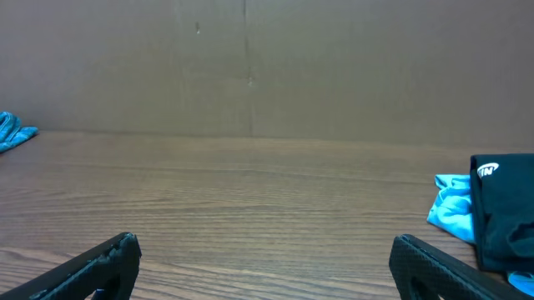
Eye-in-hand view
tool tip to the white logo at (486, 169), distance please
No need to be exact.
0.39 metres
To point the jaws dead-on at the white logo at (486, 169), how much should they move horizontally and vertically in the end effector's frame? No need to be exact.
0.29 metres to the right and 0.10 metres down
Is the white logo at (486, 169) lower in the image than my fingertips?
no
